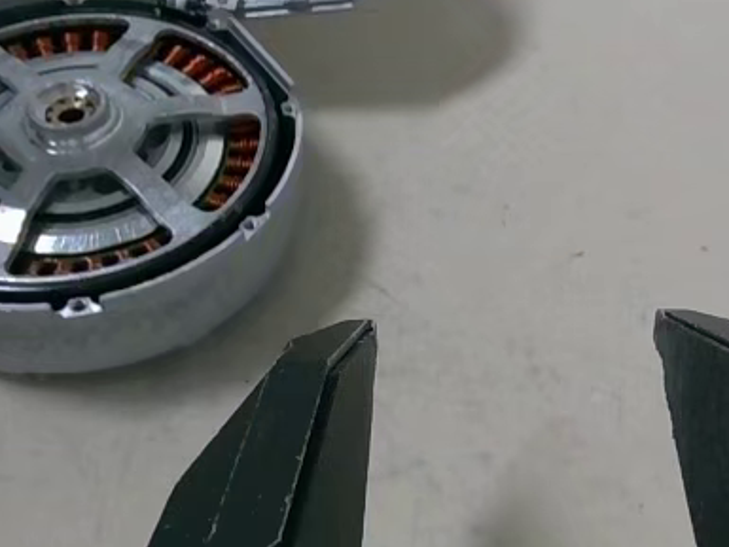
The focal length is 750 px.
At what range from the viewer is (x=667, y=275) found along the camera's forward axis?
0.181 meters

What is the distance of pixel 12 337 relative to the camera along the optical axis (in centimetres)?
14.2

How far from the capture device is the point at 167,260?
0.477 feet

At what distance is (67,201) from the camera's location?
152 millimetres

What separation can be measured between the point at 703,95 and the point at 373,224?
0.118 meters

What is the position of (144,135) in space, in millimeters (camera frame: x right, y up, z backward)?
(-47, 30, -164)

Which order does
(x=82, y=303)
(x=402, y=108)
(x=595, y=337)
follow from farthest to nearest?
(x=402, y=108) → (x=595, y=337) → (x=82, y=303)

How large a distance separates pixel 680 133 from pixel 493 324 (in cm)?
9.3

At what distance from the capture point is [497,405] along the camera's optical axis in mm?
158

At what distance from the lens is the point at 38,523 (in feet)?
0.452

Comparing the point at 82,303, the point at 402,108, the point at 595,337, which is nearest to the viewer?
the point at 82,303

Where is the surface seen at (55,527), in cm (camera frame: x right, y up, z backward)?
(-5.4, -4.5, -13.8)

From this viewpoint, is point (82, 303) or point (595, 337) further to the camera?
point (595, 337)

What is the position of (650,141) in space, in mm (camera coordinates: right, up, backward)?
(83, 38, -209)

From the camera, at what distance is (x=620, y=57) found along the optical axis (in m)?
0.229

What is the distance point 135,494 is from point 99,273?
41mm

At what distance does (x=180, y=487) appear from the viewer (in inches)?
2.83

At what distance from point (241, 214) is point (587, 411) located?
3.32 inches

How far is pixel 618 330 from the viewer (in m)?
0.171

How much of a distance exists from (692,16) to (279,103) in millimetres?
159

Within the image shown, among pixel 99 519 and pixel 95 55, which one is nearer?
pixel 99 519

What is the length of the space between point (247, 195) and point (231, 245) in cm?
1.5

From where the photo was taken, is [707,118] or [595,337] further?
[707,118]
